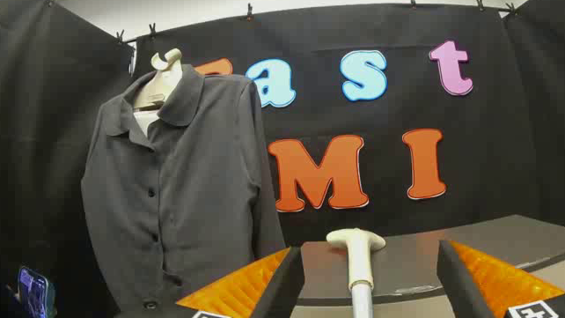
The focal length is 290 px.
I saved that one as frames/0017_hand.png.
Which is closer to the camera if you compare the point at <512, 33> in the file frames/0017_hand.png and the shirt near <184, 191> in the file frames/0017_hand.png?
the shirt near <184, 191> in the file frames/0017_hand.png
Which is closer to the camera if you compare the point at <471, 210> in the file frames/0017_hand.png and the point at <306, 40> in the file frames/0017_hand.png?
the point at <471, 210> in the file frames/0017_hand.png
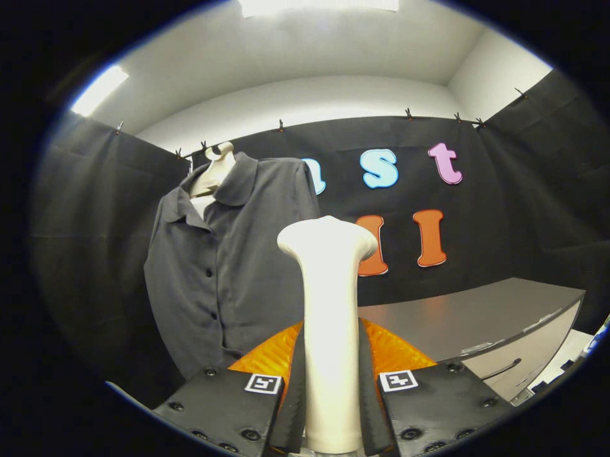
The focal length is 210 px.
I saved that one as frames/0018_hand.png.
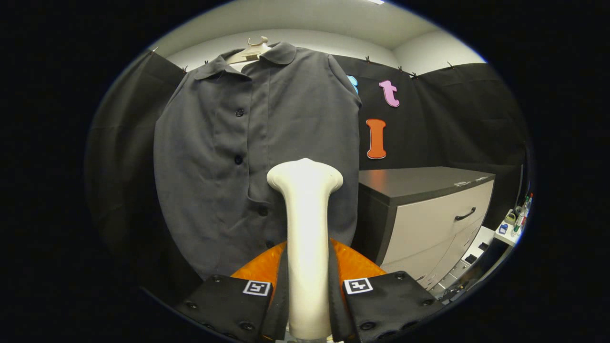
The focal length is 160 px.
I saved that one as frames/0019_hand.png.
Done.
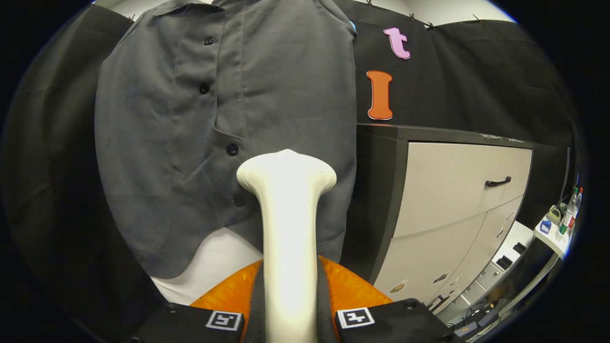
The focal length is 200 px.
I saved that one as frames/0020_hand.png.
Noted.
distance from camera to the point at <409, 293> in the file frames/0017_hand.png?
about 34.1 centimetres
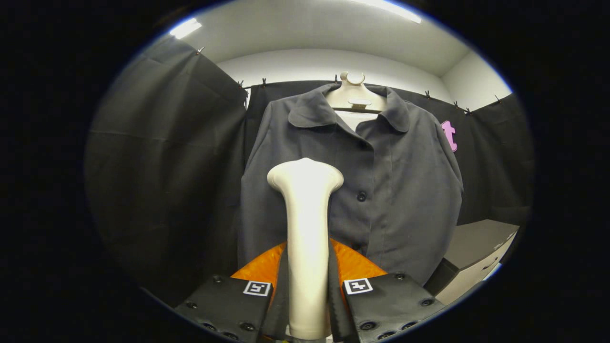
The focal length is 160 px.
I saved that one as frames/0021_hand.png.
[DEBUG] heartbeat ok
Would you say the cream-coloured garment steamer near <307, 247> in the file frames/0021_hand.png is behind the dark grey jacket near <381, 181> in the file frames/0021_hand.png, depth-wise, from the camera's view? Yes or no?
no
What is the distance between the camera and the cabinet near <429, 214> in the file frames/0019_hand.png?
about 22.6 centimetres
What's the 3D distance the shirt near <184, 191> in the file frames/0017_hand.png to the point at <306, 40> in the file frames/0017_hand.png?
about 103.3 centimetres
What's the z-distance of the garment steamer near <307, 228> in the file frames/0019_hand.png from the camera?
about 12.2 centimetres
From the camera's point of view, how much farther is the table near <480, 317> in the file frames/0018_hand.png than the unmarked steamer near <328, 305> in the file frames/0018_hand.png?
about 15.6 centimetres
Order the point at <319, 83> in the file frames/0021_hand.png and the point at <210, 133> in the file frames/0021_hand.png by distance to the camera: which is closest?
the point at <210, 133> in the file frames/0021_hand.png
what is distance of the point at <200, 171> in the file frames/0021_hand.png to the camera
about 63.5 centimetres
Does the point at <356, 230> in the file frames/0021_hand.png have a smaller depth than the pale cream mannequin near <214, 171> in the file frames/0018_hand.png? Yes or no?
yes
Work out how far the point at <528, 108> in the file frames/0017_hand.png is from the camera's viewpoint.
about 97.4 centimetres
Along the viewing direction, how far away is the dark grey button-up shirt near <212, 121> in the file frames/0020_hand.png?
about 24.3 centimetres
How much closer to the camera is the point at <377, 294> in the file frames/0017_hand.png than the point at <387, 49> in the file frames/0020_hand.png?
58.5 centimetres
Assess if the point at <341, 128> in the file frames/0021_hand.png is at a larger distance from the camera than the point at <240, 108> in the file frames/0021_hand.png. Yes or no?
no
